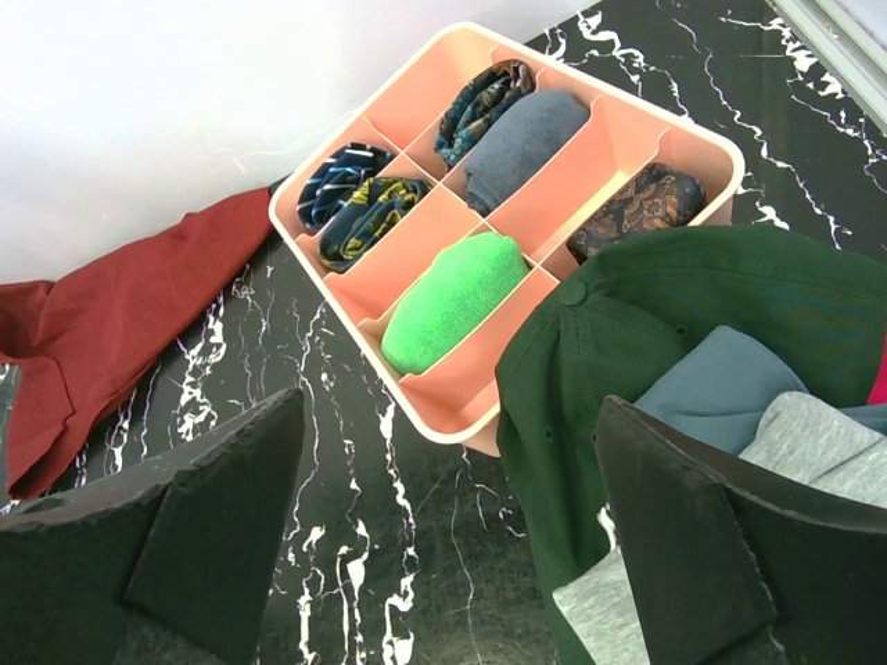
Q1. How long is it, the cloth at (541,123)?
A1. 3.9 in end to end.

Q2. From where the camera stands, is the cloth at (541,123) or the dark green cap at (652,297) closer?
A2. The closer one is the dark green cap.

